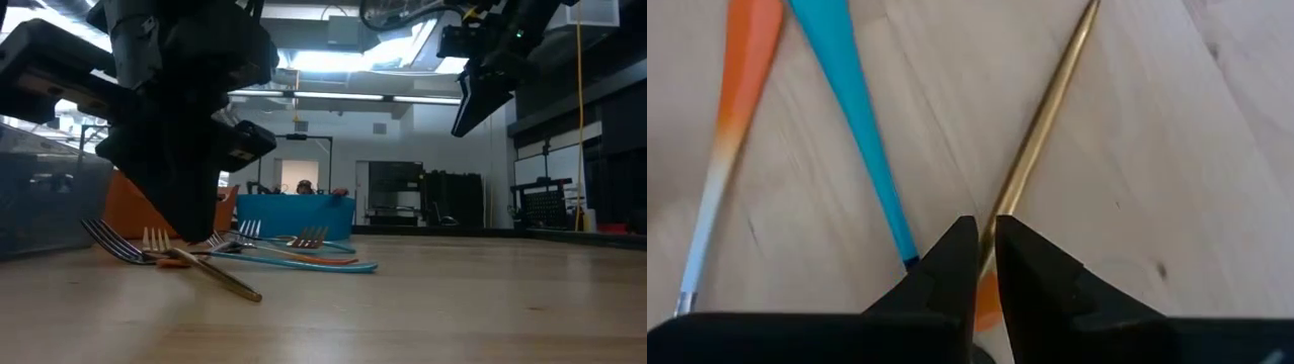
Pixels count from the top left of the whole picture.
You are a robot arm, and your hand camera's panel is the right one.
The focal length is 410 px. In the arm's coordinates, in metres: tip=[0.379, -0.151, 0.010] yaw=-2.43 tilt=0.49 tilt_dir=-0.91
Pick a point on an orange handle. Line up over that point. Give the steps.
Orange handle: at (986, 304)
Where the gripper would land: (976, 230)
Gap right in the image: about 0.002 m
Gap up in the image: about -0.022 m
Image right, in the arm's axes = (cos(yaw), sin(yaw)) = (cos(-2.43), sin(-2.43)) = (-0.757, -0.653)
Image up, in the arm's axes = (-sin(yaw), cos(yaw)) = (0.653, -0.757)
Move = gap right * image right + gap up * image up = 0.002 * (-0.757, -0.653) + (-0.022) * (0.653, -0.757) = (-0.016, 0.015) m
Target = tip + move = (0.379, -0.151) + (-0.016, 0.015) = (0.363, -0.136) m
Distance to move = sqrt((-0.016)^2 + 0.015^2) = 0.022 m
Lined up before moving (within 0.02 m)? 0.022 >= 0.02, so no
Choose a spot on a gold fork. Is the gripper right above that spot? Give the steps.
Gold fork: at (1041, 120)
Where the gripper would land: (976, 230)
Gap right in the image: about 0.021 m
Gap up in the image: about 0.035 m
Image right, in the arm's axes = (cos(yaw), sin(yaw)) = (cos(-2.43), sin(-2.43)) = (-0.757, -0.653)
Image up, in the arm's axes = (-sin(yaw), cos(yaw)) = (0.653, -0.757)
Move = gap right * image right + gap up * image up = 0.021 * (-0.757, -0.653) + 0.035 * (0.653, -0.757) = (0.007, -0.040) m
Target = tip + move = (0.379, -0.151) + (0.007, -0.040) = (0.386, -0.191) m
Distance to move = sqrt(0.007^2 + (-0.040)^2) = 0.041 m
Lined up (within 0.02 m)? 0.041 >= 0.02, so no
